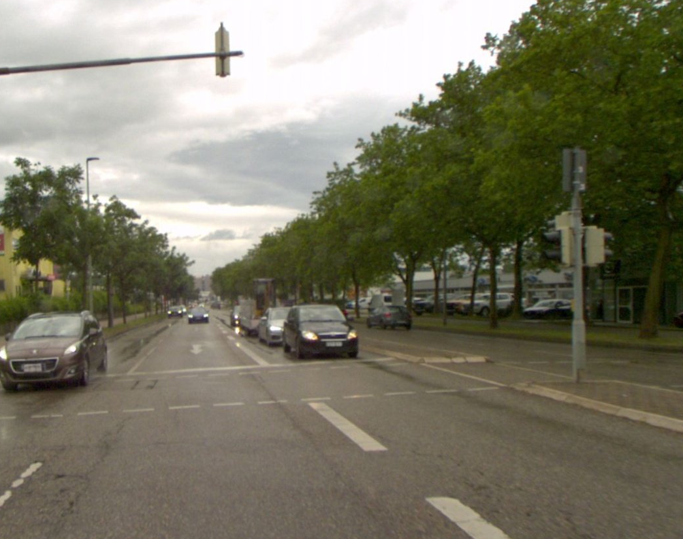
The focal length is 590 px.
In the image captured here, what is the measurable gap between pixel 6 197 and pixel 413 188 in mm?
18881

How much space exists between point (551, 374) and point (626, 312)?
104 ft

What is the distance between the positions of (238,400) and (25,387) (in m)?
4.34

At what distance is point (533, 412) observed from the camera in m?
9.28

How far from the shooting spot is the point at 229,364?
650 inches

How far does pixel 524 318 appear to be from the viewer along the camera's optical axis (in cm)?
4184

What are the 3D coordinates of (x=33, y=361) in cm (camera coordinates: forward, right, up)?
(1057, -608, -179)

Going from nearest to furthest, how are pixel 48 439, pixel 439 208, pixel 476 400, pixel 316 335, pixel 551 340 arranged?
1. pixel 48 439
2. pixel 476 400
3. pixel 316 335
4. pixel 551 340
5. pixel 439 208

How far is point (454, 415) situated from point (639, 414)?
2.15 metres

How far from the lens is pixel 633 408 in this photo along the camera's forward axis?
9.33 metres

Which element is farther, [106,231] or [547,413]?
[106,231]

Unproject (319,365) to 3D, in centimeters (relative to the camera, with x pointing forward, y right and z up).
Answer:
(1545, -70, -249)

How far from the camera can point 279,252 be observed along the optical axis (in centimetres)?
7356

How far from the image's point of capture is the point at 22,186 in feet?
63.0

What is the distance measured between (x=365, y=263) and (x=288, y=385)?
39.8 metres

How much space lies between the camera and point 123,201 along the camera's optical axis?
121 ft

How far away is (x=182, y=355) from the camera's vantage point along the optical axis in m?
19.1

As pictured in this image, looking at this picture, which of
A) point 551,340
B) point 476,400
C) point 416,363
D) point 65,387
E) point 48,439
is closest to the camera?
point 48,439

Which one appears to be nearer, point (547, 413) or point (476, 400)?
point (547, 413)

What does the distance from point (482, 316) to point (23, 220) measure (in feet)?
121

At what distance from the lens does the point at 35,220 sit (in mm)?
19419

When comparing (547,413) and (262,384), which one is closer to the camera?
(547,413)

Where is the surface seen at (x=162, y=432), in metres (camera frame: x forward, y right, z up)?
(7.55, -2.42, -2.20)
